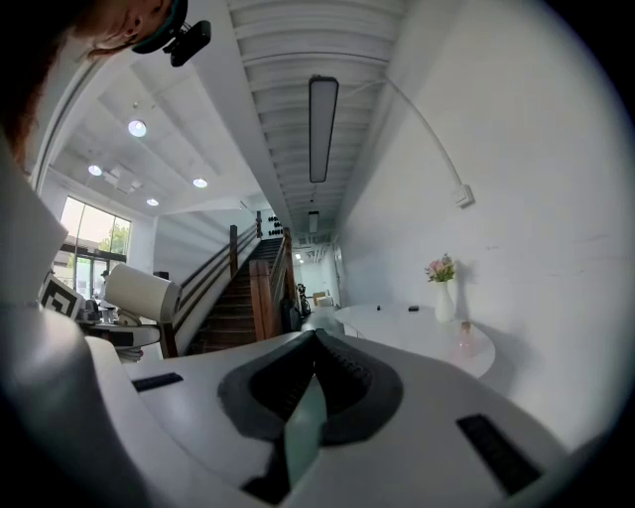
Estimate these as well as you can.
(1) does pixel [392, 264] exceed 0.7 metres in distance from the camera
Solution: yes
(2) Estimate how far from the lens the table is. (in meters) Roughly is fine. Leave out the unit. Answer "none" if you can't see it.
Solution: 0.6
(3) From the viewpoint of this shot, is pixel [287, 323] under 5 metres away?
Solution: yes
